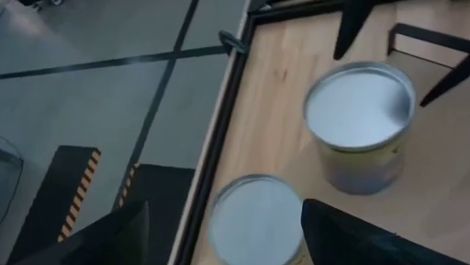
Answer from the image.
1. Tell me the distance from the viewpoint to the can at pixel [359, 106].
19.6 cm.
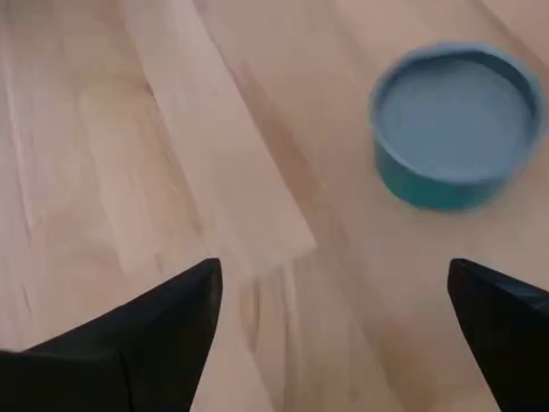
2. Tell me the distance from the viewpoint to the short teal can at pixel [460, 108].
14.7 cm.
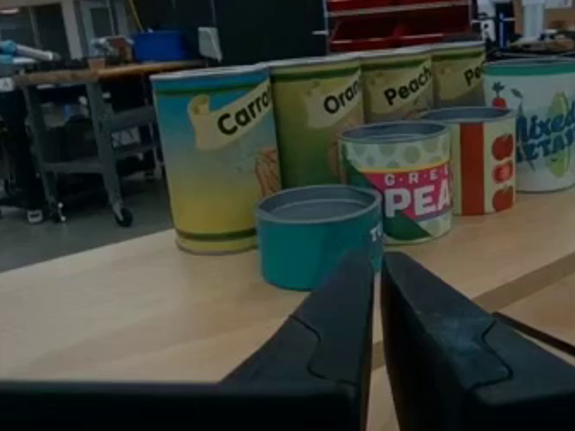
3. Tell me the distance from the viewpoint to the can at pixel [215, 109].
28.8 cm.
